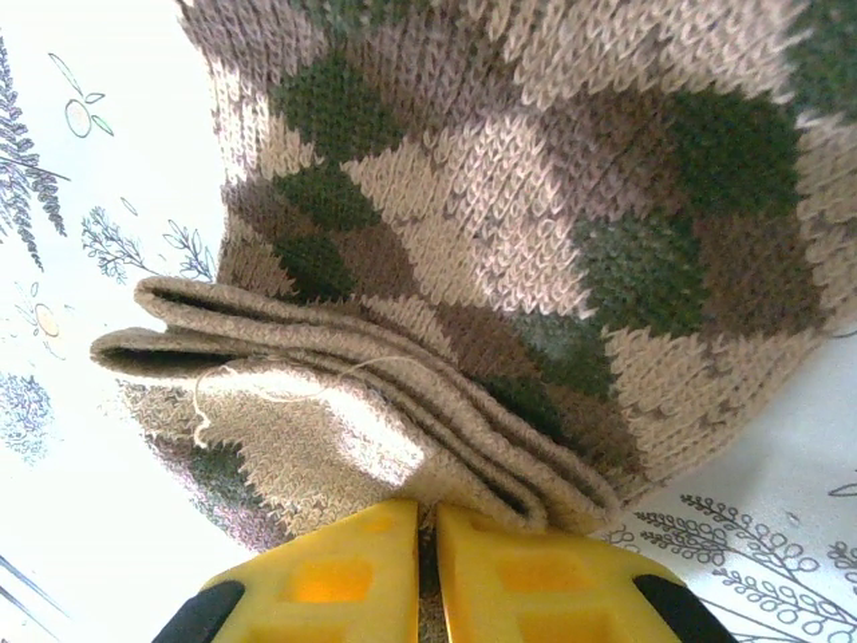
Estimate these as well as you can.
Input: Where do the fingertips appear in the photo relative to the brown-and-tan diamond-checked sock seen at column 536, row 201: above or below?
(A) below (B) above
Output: A
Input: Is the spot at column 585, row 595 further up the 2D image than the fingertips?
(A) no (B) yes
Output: A
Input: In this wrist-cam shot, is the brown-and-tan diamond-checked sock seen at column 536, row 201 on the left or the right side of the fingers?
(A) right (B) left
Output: A
